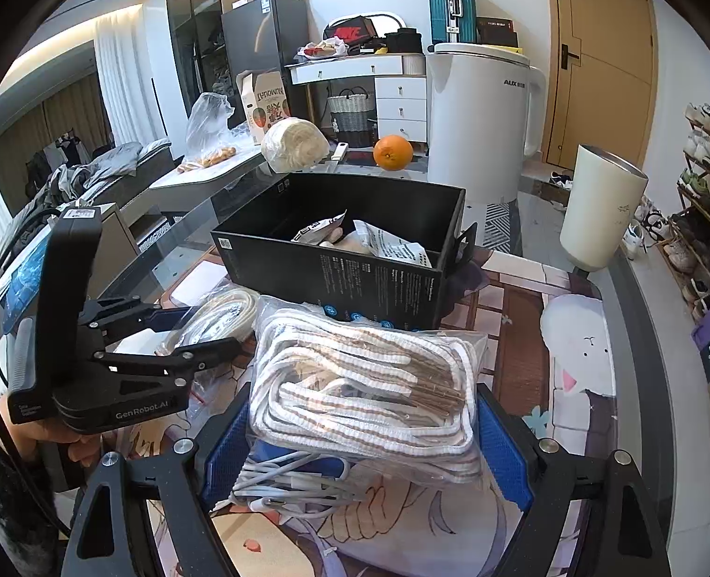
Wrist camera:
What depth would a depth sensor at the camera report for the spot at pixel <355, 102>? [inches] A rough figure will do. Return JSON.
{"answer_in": 69}
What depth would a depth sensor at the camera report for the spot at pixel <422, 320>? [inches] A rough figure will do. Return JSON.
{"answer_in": 7}
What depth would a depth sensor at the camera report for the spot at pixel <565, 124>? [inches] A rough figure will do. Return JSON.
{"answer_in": 58}
